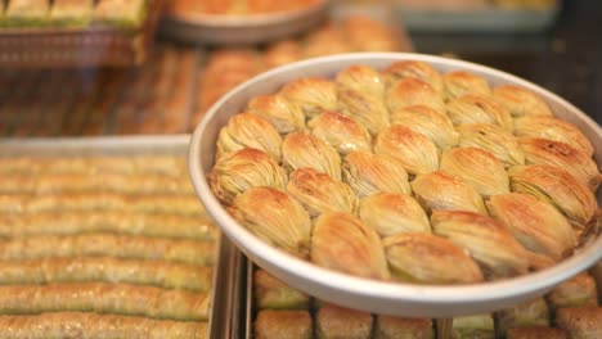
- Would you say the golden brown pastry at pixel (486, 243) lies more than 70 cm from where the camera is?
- no
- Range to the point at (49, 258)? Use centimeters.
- 68.3 cm
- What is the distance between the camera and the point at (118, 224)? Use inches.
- 27.8 in
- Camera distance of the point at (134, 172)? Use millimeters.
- 769 mm
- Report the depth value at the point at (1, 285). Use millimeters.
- 668 mm
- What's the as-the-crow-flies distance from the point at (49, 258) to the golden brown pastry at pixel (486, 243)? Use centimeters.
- 34.8 cm
